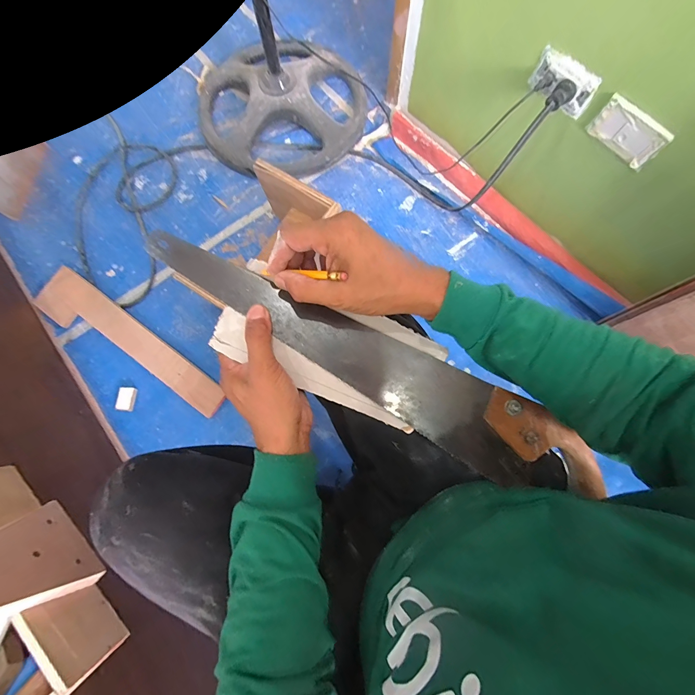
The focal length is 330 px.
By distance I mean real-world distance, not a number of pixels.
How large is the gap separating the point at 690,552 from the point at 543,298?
762mm

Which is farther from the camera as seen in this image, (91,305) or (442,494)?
(91,305)

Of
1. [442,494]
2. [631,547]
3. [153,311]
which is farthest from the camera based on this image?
[153,311]

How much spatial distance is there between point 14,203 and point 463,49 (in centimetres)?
113.5

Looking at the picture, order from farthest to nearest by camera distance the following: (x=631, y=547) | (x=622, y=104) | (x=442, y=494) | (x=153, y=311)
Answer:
(x=153, y=311)
(x=622, y=104)
(x=442, y=494)
(x=631, y=547)

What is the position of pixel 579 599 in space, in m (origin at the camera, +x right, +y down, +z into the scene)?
(0.140, 0.152, 0.203)

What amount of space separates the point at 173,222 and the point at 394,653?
994mm

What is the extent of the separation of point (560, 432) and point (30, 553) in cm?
59.6

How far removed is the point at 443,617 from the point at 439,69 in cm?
100.6

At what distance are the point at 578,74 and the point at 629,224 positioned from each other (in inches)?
12.83

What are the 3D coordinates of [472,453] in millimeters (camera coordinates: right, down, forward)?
(137, 117, 367)

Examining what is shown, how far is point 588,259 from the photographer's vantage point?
0.836 meters

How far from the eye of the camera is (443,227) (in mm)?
894

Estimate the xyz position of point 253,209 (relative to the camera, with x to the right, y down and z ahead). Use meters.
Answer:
(-0.254, -0.371, 0.901)

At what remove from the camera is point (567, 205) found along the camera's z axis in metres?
0.776

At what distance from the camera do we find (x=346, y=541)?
397mm

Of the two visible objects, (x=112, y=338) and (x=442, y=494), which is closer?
(x=442, y=494)

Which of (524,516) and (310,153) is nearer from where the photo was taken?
(524,516)

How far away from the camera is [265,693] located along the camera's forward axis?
10.35 inches

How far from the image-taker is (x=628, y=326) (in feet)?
2.240

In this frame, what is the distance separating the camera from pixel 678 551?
7.54 inches

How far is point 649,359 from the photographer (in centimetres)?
28.3

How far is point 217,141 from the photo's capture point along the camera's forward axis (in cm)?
89.8
